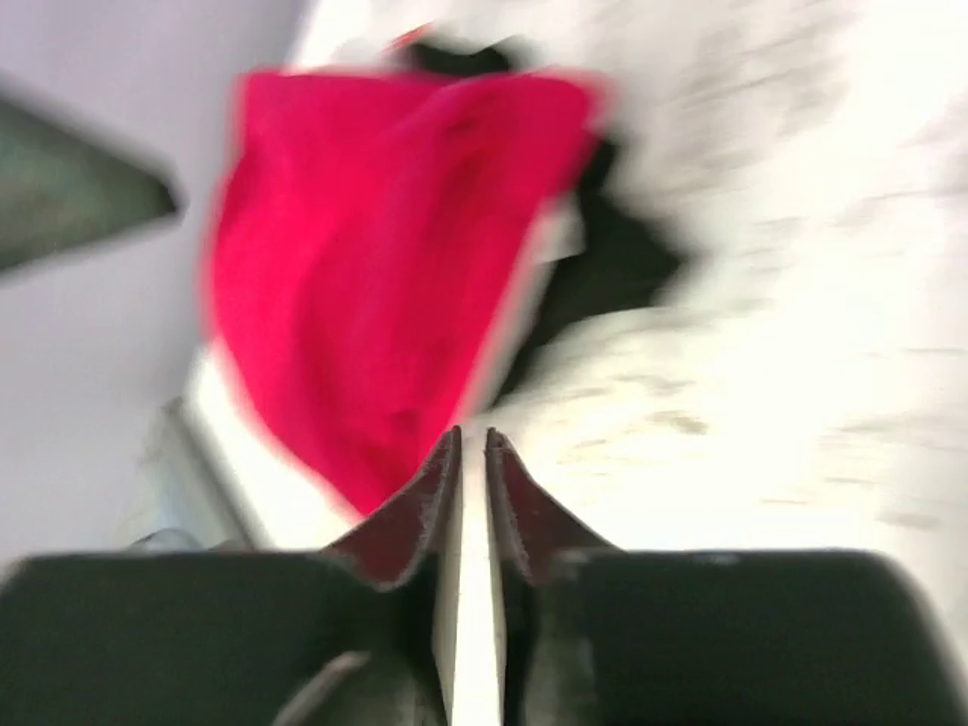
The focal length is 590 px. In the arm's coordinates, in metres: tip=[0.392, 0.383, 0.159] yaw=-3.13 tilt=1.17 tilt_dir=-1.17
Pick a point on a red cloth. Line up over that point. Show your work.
Red cloth: at (381, 203)
Going straight down, the gripper lands at: (697, 449)
Gap right in the image ≈ -0.095 m
Gap up in the image ≈ 0.109 m
Image right, in the arm's axes = (cos(yaw), sin(yaw)) = (cos(-3.13), sin(-3.13)) = (-1.000, -0.012)
Image up, in the arm's axes = (-sin(yaw), cos(yaw)) = (0.012, -1.000)
Move = gap right × image right + gap up × image up = -0.095 × (-1.000, -0.012) + 0.109 × (0.012, -1.000) = (0.096, -0.108) m
Goal = tip + move = (0.392, 0.383) + (0.096, -0.108) = (0.488, 0.275) m
Distance to move = √(0.096² + (-0.108)²) = 0.144 m
Already lined up (within 0.02 m)? 0.144 ≥ 0.02, so no
